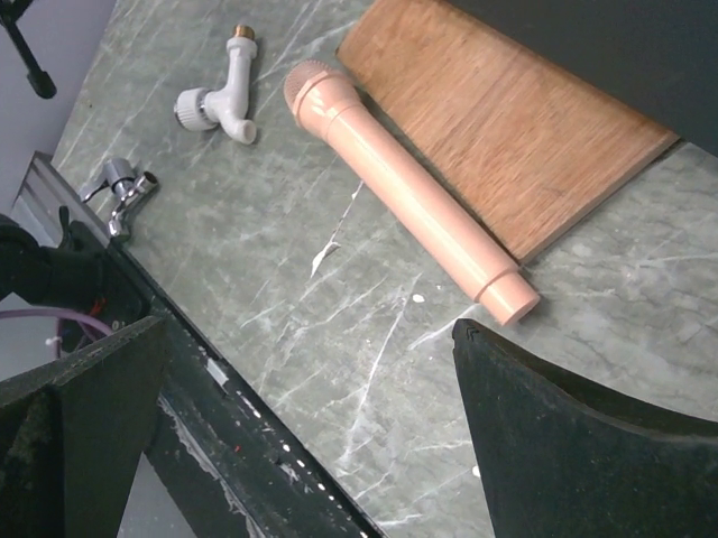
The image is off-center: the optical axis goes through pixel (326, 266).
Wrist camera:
Find x, y, z, in millimeters, such that the peach microphone is at the fingertip point plus (x, y, z) along the camera axes x right, y down, z forward.
(3, -133, 180)

